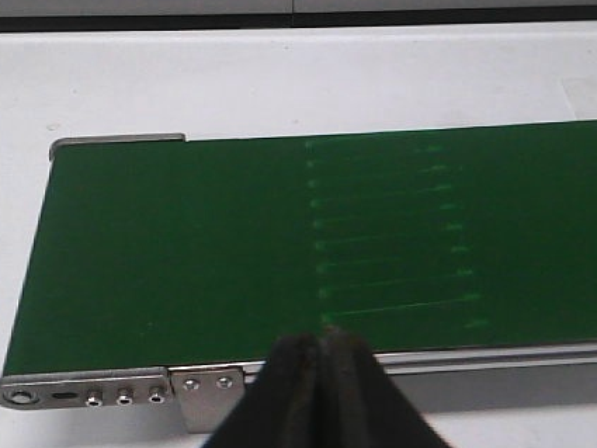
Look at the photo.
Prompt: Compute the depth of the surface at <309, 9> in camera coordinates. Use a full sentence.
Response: Relative to the camera, the surface at <309, 9> sits at a depth of 59cm.

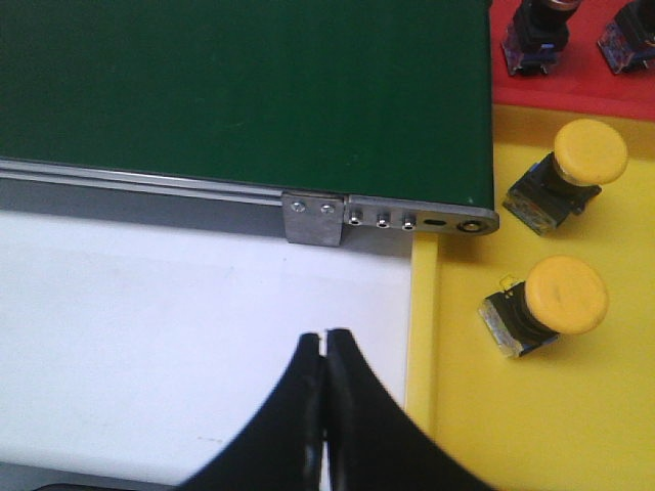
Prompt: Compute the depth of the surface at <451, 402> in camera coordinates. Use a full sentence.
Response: Relative to the camera, the surface at <451, 402> sits at a depth of 29cm.

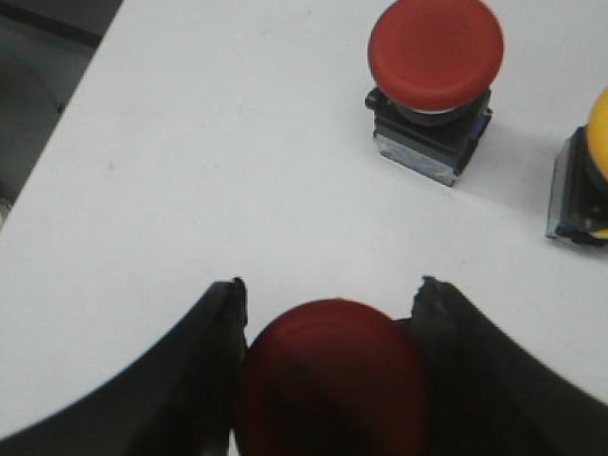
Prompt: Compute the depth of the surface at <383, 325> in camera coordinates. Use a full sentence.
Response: Relative to the camera, the surface at <383, 325> sits at a depth of 11cm.

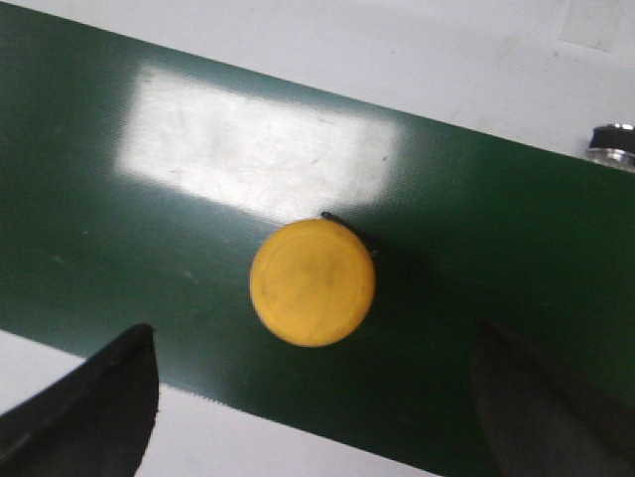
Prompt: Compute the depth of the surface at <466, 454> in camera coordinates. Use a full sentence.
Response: Relative to the camera, the surface at <466, 454> sits at a depth of 21cm.

